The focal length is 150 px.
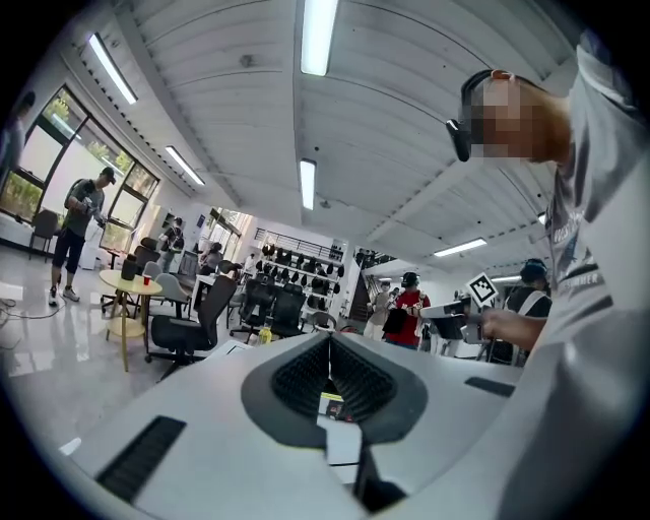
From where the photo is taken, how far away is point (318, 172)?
90.31 inches

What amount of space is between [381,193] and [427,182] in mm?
766

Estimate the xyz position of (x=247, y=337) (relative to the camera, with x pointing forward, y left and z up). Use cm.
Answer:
(223.7, 132.5, -132.6)

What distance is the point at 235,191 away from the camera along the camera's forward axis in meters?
3.432

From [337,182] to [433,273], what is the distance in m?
4.302

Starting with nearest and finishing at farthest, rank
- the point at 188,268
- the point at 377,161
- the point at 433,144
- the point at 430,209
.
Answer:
the point at 433,144 < the point at 377,161 < the point at 430,209 < the point at 188,268

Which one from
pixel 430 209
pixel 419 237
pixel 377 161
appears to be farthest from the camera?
pixel 419 237

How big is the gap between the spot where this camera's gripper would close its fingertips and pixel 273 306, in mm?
2685

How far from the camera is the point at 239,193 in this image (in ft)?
11.492

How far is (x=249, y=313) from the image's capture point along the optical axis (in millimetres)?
2128

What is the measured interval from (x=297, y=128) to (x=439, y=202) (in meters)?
2.364

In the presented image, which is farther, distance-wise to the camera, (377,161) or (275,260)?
(275,260)

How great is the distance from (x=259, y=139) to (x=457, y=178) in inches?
106.02

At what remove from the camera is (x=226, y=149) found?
2.032 metres

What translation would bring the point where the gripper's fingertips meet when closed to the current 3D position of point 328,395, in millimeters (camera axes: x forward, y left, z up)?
(245, 2, -342)

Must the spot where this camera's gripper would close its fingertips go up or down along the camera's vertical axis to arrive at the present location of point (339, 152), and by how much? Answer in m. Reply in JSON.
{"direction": "up", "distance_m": 1.484}

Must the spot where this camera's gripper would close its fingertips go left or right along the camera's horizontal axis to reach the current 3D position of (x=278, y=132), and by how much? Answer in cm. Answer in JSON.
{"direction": "left", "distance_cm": 63.9}

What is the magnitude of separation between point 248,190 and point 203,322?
3.202 m

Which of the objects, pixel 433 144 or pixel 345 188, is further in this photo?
pixel 345 188

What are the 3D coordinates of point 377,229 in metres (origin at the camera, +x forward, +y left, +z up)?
(3.622, -1.246, 0.731)

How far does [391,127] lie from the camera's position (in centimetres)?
127.7

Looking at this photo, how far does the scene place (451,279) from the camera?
3842 millimetres

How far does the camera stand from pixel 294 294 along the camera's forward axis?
264.4 cm

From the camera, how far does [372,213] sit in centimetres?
296.8

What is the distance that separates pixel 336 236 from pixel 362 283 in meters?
1.870

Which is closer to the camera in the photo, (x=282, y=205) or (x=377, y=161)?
(x=377, y=161)

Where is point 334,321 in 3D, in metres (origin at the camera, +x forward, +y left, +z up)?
(3.168, -0.176, -1.357)
